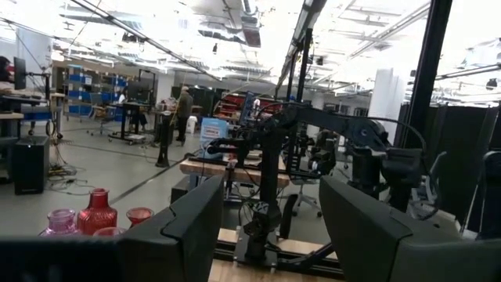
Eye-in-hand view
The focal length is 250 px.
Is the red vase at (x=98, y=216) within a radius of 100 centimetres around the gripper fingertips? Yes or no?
yes
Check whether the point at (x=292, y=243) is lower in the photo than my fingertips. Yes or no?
yes
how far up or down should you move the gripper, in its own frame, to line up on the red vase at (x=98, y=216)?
20.0 centimetres down
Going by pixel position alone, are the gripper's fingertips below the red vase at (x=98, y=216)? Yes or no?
no
